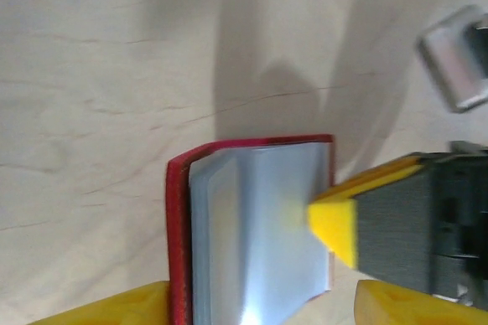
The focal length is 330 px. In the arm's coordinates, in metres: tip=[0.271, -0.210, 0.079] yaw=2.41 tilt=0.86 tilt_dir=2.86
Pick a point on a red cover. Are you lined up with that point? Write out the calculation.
Red cover: at (179, 291)
Where the gripper would land if lowered straight down: (213, 273)
Offset right in the picture ≈ -0.018 m
Offset up in the picture ≈ 0.002 m
Picture right, in the arm's axes = (cos(yaw), sin(yaw)) = (cos(2.41), sin(2.41)) = (-0.744, 0.668)
Picture up, in the arm's axes = (-sin(yaw), cos(yaw)) = (-0.668, -0.744)
Move = offset right · picture right + offset up · picture up = -0.018 · (-0.744, 0.668) + 0.002 · (-0.668, -0.744) = (0.012, -0.014) m
Goal = tip + move = (0.271, -0.210) + (0.012, -0.014) = (0.283, -0.224) m
Distance to move = √(0.012² + (-0.014)²) = 0.018 m
Lined up (within 0.02 m)? 0.018 < 0.02, so yes
